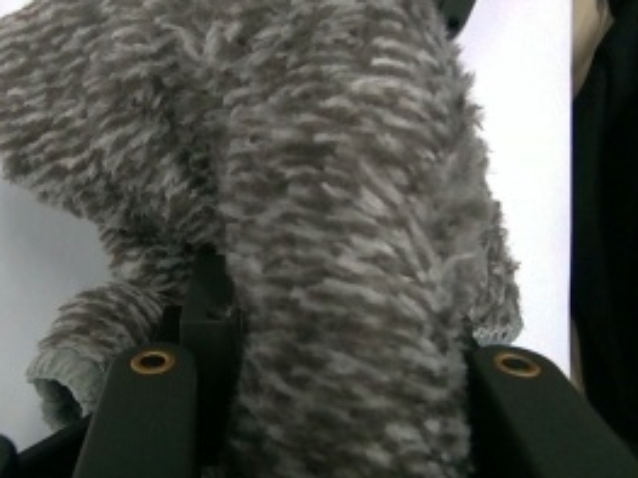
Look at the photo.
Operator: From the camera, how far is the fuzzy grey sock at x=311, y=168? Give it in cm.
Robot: 6.9
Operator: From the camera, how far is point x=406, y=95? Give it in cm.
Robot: 7.3
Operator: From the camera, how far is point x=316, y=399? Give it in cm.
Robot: 6.6
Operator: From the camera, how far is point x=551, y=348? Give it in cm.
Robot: 17.3
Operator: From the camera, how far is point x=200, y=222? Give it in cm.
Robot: 9.0
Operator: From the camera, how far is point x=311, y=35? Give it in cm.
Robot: 7.4
